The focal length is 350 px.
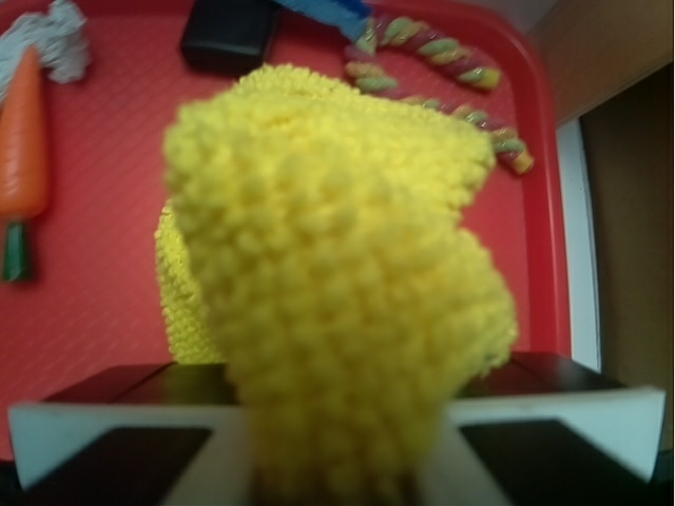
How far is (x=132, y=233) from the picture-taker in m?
0.192

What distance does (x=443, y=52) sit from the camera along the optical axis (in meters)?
0.216

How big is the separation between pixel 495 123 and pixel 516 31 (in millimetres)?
68

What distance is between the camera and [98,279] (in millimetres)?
186

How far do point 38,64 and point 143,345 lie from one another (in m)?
0.170

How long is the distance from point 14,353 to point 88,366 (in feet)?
0.143

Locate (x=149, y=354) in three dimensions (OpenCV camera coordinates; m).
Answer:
(-0.093, 0.052, 0.185)

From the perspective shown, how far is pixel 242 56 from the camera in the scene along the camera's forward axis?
0.627ft

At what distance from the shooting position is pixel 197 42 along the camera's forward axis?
0.611ft

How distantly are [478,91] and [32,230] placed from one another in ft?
0.940

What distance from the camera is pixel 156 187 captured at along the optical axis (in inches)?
7.72

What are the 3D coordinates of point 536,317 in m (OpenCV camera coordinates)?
(0.137, 0.038, 0.214)

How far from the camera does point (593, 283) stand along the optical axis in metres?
0.230

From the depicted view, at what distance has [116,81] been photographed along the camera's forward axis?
199 mm
